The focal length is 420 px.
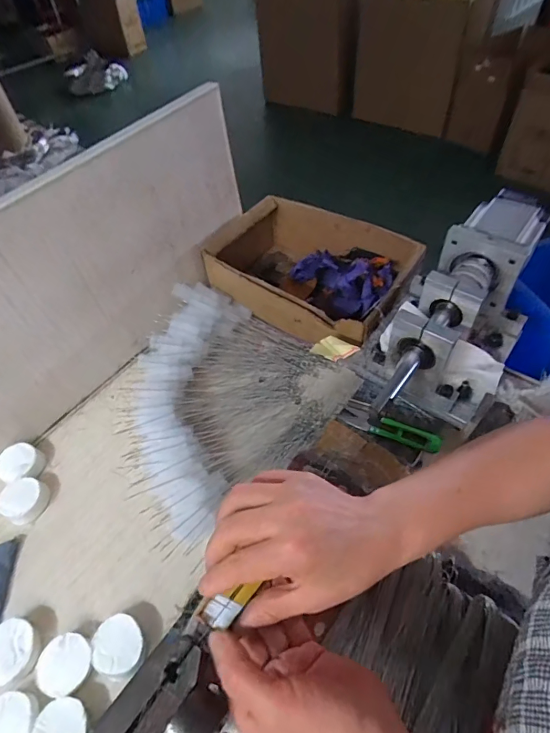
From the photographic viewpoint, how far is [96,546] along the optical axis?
1.542 feet

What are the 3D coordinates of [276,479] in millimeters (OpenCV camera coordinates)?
(1, 82, 306)

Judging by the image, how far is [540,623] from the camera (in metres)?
0.26

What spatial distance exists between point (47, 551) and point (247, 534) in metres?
0.32

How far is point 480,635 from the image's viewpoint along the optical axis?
0.37 meters

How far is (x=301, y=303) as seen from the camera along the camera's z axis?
0.55 metres

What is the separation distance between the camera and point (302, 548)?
0.843ft

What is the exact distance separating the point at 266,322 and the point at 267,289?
0.255 feet

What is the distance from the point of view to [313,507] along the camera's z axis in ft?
0.91

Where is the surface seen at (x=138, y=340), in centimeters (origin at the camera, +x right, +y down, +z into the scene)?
(-20.3, -3.9, 63.1)

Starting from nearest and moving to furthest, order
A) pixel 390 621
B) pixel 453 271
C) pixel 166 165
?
1. pixel 390 621
2. pixel 453 271
3. pixel 166 165

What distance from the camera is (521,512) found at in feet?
1.06

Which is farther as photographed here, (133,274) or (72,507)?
(133,274)

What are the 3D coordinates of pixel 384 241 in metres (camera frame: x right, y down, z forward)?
(0.173, -0.198, 0.671)

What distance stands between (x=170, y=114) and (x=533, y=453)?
1.726ft

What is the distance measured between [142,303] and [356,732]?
534 mm

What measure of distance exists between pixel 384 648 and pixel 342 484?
0.14 meters

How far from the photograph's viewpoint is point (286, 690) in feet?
0.78

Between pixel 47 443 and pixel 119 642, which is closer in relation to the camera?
pixel 119 642

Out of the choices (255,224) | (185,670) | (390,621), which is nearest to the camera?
(185,670)

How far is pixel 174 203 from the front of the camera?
0.58 m

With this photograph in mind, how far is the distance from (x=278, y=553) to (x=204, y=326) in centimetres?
38.0

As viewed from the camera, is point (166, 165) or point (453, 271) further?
point (166, 165)
